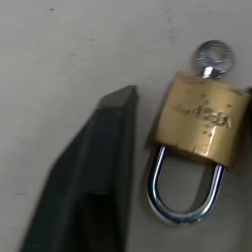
How wide do my fingers need to spread to hold the small silver key near (214,56) (cm)? Answer: 1.4 centimetres
Depth to the brass padlock near (201,118), please. Measure in cm. Answer: 9.0 centimetres
